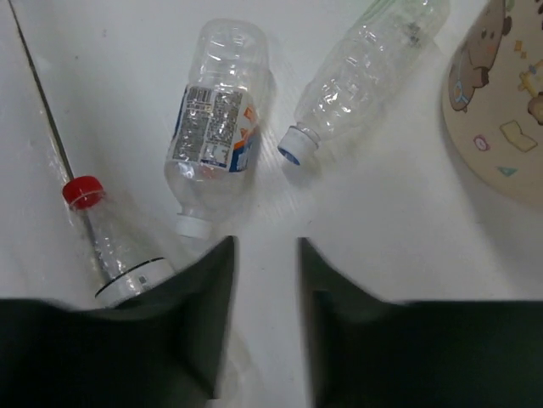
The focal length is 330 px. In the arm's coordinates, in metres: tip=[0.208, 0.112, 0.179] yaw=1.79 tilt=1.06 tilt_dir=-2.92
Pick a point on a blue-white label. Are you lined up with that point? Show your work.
Blue-white label: at (216, 137)
Going straight down, the gripper lands at: (275, 255)
Gap right in the image ~ -0.046 m
Gap up in the image ~ 0.092 m
Image right, in the arm's axes = (cos(yaw), sin(yaw)) = (cos(1.79), sin(1.79)) = (-0.217, 0.976)
Image up, in the arm's axes = (-sin(yaw), cos(yaw)) = (-0.976, -0.217)
Move = gap right * image right + gap up * image up = -0.046 * (-0.217, 0.976) + 0.092 * (-0.976, -0.217) = (-0.080, -0.065) m
Goal = tip + move = (0.208, 0.112) + (-0.080, -0.065) = (0.128, 0.047) m
Distance to move = sqrt((-0.080)**2 + (-0.065)**2) = 0.103 m
Lined up (within 0.02 m)? 0.103 >= 0.02, so no
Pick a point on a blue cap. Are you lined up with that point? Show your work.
Blue cap: at (298, 145)
Going straight down, the gripper lands at: (275, 255)
Gap right in the image ~ 0.021 m
Gap up in the image ~ 0.093 m
Image right, in the arm's axes = (cos(yaw), sin(yaw)) = (cos(1.79), sin(1.79)) = (-0.217, 0.976)
Image up, in the arm's axes = (-sin(yaw), cos(yaw)) = (-0.976, -0.217)
Move = gap right * image right + gap up * image up = 0.021 * (-0.217, 0.976) + 0.093 * (-0.976, -0.217) = (-0.095, 0.000) m
Goal = tip + move = (0.208, 0.112) + (-0.095, 0.000) = (0.113, 0.112) m
Distance to move = sqrt((-0.095)**2 + 0.000**2) = 0.095 m
Lined up (within 0.02 m)? 0.095 >= 0.02, so no
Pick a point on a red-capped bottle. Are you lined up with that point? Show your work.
Red-capped bottle: at (111, 246)
Going straight down, the gripper lands at: (275, 255)
Gap right in the image ~ -0.158 m
Gap up in the image ~ 0.007 m
Image right, in the arm's axes = (cos(yaw), sin(yaw)) = (cos(1.79), sin(1.79)) = (-0.217, 0.976)
Image up, in the arm's axes = (-sin(yaw), cos(yaw)) = (-0.976, -0.217)
Move = gap right * image right + gap up * image up = -0.158 * (-0.217, 0.976) + 0.007 * (-0.976, -0.217) = (0.027, -0.156) m
Goal = tip + move = (0.208, 0.112) + (0.027, -0.156) = (0.235, -0.044) m
Distance to move = sqrt(0.027**2 + (-0.156)**2) = 0.158 m
Lined up (within 0.02 m)? 0.158 >= 0.02, so no
